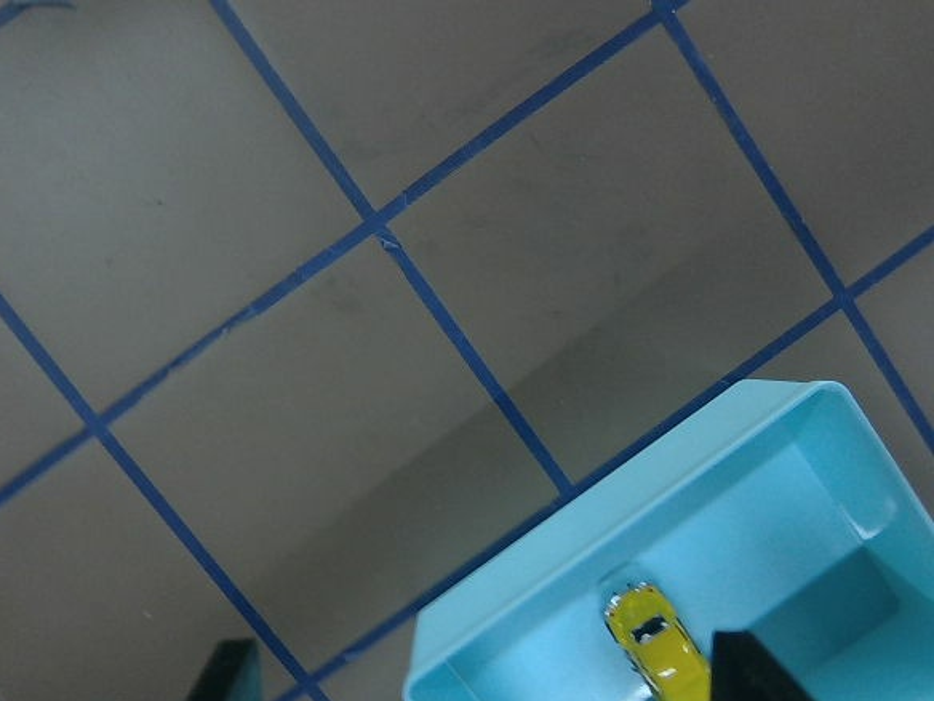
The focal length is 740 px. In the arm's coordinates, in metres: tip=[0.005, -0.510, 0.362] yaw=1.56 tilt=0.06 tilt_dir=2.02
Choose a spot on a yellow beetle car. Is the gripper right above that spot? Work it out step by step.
Yellow beetle car: pixel (640, 616)
Going straight down, the gripper lands at: (416, 422)
Gap right in the picture: about 0.151 m
Gap up in the picture: about -0.137 m
Picture right, in the arm's axes = (cos(yaw), sin(yaw)) = (cos(1.56), sin(1.56)) = (0.011, 1.000)
Picture up, in the arm's axes = (-sin(yaw), cos(yaw)) = (-1.000, 0.011)
Move = gap right * picture right + gap up * picture up = 0.151 * (0.011, 1.000) + (-0.137) * (-1.000, 0.011) = (0.139, 0.149) m
New position = tip + move = (0.005, -0.510) + (0.139, 0.149) = (0.144, -0.361) m
Length of the move = sqrt(0.139^2 + 0.149^2) = 0.204 m
Lined up (within 0.02 m)? 0.204 >= 0.02, so no
